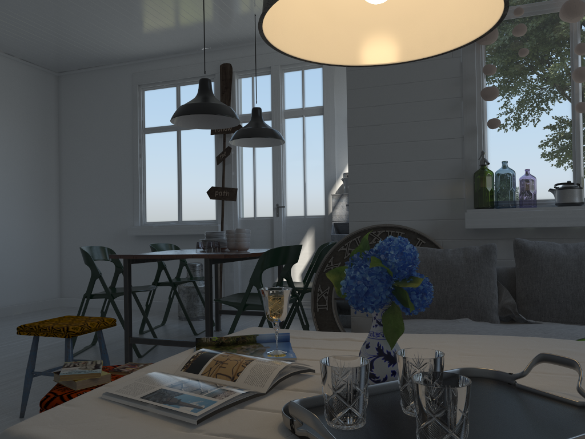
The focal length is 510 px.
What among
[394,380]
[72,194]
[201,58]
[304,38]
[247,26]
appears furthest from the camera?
[72,194]

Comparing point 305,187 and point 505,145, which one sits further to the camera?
point 305,187

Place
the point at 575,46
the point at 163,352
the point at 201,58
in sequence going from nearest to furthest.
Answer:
the point at 575,46
the point at 163,352
the point at 201,58

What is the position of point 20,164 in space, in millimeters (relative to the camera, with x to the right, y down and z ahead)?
(-3933, -921, 7318)

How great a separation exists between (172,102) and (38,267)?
10.5 ft

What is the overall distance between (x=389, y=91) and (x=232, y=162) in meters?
3.44

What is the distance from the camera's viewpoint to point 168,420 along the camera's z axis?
1007mm

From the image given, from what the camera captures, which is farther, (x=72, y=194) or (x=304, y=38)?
(x=72, y=194)

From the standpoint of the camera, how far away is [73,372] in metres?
1.74

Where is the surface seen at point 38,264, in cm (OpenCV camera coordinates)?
(-381, 53, 759)

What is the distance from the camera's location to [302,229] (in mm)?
6640

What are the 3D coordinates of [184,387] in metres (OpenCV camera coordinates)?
(-0.24, 0.35, 1.12)

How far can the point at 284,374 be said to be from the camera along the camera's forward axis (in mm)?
1213

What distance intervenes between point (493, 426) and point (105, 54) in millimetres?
7521

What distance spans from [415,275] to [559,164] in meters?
2.88

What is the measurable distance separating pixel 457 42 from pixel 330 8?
1.26ft

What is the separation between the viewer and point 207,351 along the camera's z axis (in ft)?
4.47

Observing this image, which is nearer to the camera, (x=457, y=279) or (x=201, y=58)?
(x=457, y=279)

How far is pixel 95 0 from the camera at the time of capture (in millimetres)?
5552

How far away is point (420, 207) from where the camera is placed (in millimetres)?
3788

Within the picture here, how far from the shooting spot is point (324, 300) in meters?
3.90

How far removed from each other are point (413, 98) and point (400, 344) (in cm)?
261

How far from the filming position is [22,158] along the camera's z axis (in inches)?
290
